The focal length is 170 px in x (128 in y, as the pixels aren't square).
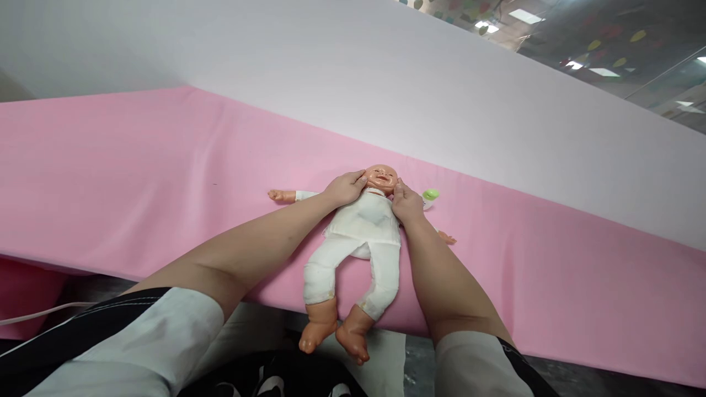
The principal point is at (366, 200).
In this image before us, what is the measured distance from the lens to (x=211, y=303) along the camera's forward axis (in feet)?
0.594

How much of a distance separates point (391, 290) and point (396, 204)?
0.723 ft

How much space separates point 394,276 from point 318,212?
8.15 inches

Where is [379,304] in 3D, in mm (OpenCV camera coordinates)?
(20, 211, 263)

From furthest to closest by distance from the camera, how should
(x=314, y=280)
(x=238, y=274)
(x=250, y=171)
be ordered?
(x=250, y=171) → (x=314, y=280) → (x=238, y=274)

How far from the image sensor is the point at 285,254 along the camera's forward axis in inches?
11.58

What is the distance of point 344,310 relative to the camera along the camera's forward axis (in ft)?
0.931

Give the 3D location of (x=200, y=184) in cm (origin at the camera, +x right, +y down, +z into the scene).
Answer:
(-37.7, -4.4, 39.0)

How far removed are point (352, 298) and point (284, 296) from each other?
4.51 inches

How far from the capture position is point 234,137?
1.787ft

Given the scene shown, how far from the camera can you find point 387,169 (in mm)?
461

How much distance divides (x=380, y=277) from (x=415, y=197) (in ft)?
0.759

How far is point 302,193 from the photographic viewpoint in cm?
40.6

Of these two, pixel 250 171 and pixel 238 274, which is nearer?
pixel 238 274

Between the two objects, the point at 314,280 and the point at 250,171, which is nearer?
the point at 314,280

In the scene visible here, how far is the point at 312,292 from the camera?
25.5 cm

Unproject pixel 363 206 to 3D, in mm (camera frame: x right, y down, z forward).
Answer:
(-7, 22, 386)

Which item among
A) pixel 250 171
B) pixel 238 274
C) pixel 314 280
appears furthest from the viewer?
pixel 250 171

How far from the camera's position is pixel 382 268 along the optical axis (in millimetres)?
298

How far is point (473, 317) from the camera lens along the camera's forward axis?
25.6cm

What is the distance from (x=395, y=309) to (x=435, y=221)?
34.7cm

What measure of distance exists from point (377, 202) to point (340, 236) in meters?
0.134
